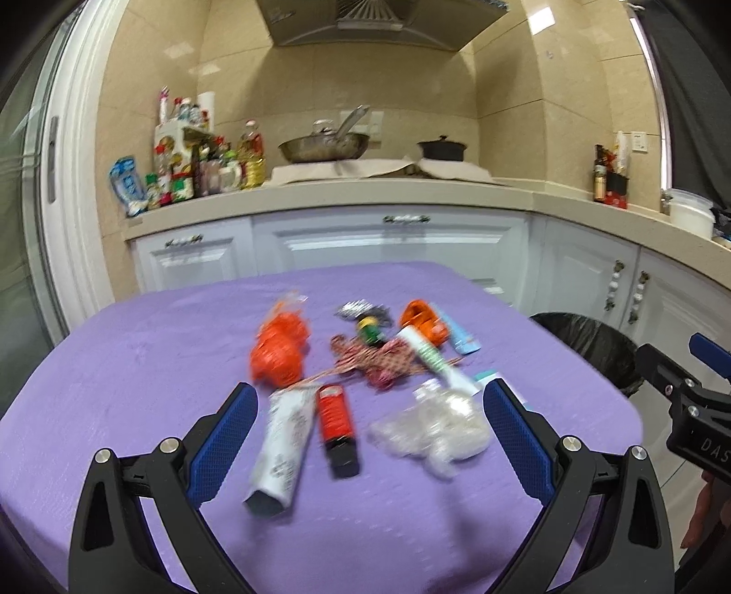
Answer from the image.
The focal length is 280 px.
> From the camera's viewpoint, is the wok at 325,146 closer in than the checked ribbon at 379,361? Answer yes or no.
No
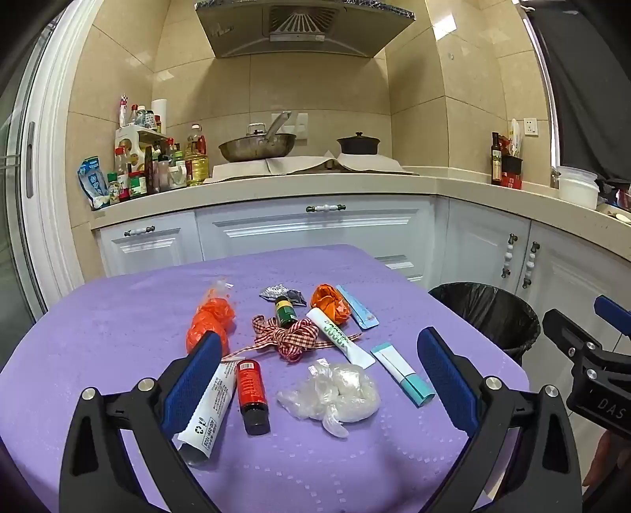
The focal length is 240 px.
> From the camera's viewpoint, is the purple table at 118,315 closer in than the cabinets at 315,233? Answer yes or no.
Yes
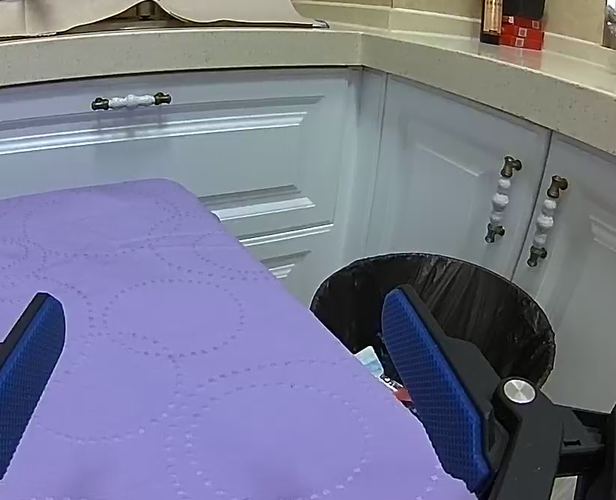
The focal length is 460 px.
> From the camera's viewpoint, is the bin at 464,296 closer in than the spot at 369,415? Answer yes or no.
No
